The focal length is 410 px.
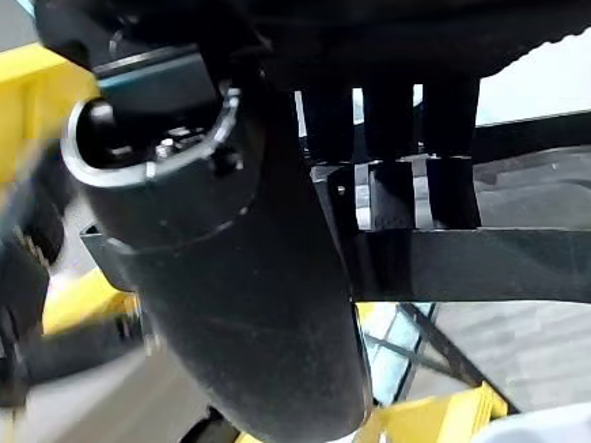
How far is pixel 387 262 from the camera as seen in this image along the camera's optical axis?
0.099 meters

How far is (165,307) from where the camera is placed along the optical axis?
0.237 feet

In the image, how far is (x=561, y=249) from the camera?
85mm

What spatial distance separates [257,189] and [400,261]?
5.0cm

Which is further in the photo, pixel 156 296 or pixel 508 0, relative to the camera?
pixel 156 296

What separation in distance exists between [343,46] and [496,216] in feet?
0.316

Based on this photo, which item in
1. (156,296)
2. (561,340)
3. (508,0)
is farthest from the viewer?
(561,340)

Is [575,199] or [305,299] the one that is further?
[575,199]

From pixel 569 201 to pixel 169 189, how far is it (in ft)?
0.426

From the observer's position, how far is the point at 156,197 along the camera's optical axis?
2.28 inches

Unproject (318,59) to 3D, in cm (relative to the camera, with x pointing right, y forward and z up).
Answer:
(0.4, 6.2, 2.5)

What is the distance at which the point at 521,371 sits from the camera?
114.2 centimetres

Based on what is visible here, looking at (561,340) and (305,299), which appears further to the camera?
(561,340)

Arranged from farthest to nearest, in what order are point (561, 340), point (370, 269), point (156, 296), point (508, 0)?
point (561, 340) > point (370, 269) > point (156, 296) > point (508, 0)

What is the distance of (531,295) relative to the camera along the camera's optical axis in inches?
3.65

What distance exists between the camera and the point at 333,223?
9.9cm

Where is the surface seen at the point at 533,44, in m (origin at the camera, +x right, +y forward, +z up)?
(0.037, 0.058, 0.027)

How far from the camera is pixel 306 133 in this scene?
0.358 ft

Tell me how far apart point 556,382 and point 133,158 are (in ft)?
4.120

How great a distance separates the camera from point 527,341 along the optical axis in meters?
1.199

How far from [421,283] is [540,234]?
0.095ft

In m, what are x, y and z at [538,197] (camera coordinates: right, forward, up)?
(0.084, 0.133, 0.008)
